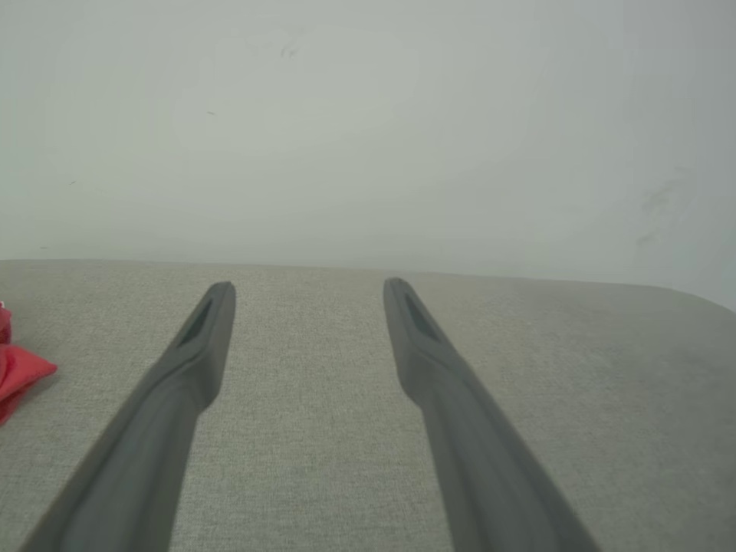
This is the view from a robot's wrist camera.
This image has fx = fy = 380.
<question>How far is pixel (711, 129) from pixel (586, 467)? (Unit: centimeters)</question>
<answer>The estimated distance from pixel (586, 467) to pixel (711, 129) is 78.8 centimeters.</answer>
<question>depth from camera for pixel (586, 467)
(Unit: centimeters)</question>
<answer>The range from the camera to pixel (586, 467) is 26.5 centimeters.</answer>
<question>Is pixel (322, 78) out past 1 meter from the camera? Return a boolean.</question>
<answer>false</answer>
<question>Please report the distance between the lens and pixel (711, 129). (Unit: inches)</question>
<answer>Pixel (711, 129) lies at roughly 28.7 inches from the camera.</answer>
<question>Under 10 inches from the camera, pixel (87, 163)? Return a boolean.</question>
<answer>false</answer>
